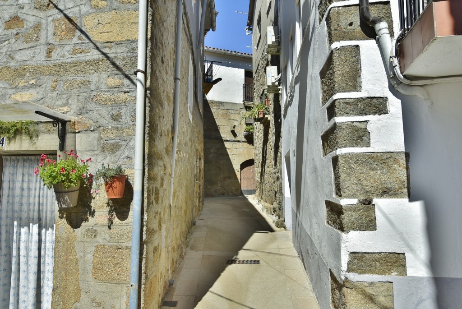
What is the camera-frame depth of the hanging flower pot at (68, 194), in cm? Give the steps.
Opposite edges: (52, 186), (80, 186)
Actual size parallel to the image plane ≈ 22.5 cm
Size in pixels = 80 - 52 = 28 px
Focal length ≈ 270 px
Distance from the camera = focal length * actual size / size in pixels = 270 * 22.5 / 28 = 217.0 cm
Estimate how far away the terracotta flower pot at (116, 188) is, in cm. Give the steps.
Opposite edges: (115, 176), (115, 198)
Actual size parallel to the image plane ≈ 18.6 cm
Size in pixels = 198 - 176 = 22 px
Distance from the camera = focal length * actual size / size in pixels = 270 * 18.6 / 22 = 228.3 cm
